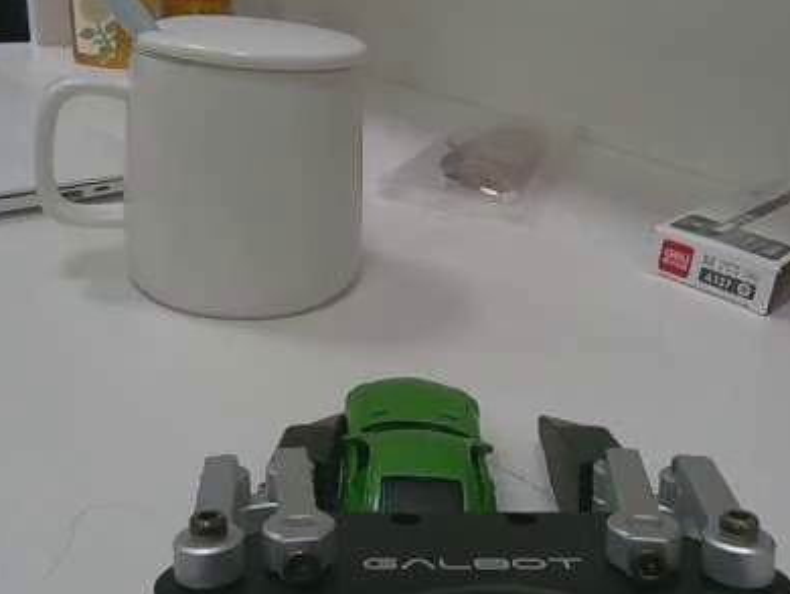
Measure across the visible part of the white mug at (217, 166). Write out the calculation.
Actual size ≈ 11.5 cm
Edge pixels: (35, 163), (359, 169)
Size in the image = √((359 - 35)² + (169 - 163)²) = 324 px
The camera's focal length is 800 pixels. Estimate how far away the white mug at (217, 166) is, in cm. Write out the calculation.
Distance = focal length · actual size / size in the image = 800 · 11.5 / 324 = 28.4 cm
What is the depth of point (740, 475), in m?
0.23
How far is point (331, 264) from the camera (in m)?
0.30
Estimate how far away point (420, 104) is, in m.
0.66
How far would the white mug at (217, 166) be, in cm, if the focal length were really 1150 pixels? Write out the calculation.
Distance = focal length · actual size / size in the image = 1150 · 11.5 / 324 = 40.8 cm
